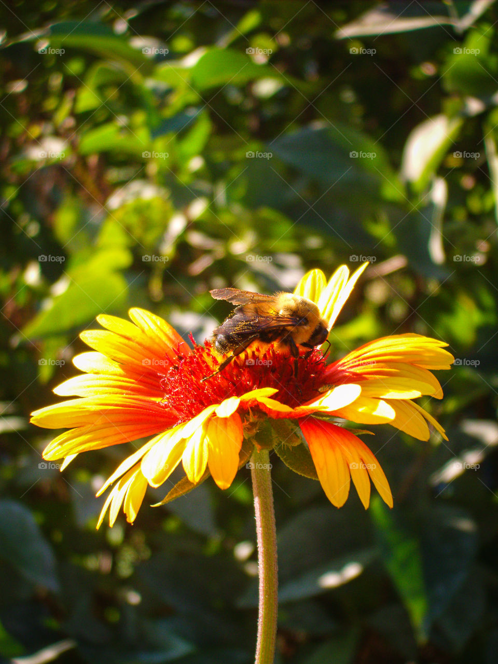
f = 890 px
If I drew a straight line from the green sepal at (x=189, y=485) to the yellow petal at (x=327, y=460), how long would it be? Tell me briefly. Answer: Around 0.8 in.
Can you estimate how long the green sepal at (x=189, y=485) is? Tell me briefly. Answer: It measures roughly 0.6 in.
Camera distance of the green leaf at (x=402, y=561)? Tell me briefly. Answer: Roughly 7.1 in from the viewpoint.
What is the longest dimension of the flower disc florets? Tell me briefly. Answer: Maybe 1.0 in.
